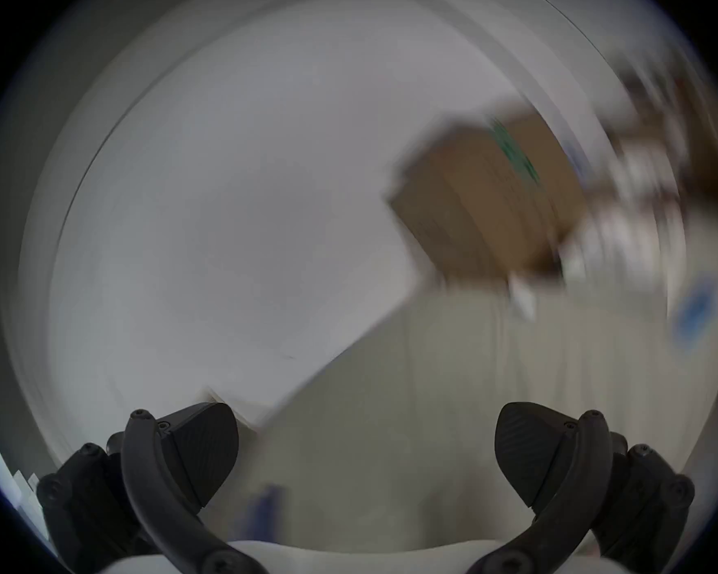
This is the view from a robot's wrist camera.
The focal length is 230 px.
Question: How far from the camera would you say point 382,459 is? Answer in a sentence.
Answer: Along the camera's viewing axis, point 382,459 is 394 mm out.

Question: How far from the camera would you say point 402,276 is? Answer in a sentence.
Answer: Along the camera's viewing axis, point 402,276 is 1175 mm out.

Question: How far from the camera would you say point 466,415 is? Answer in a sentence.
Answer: Along the camera's viewing axis, point 466,415 is 348 mm out.

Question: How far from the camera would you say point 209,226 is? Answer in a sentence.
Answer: Along the camera's viewing axis, point 209,226 is 1089 mm out.

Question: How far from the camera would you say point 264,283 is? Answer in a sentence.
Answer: Along the camera's viewing axis, point 264,283 is 1144 mm out.

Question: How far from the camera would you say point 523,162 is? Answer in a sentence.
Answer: Along the camera's viewing axis, point 523,162 is 515 mm out.

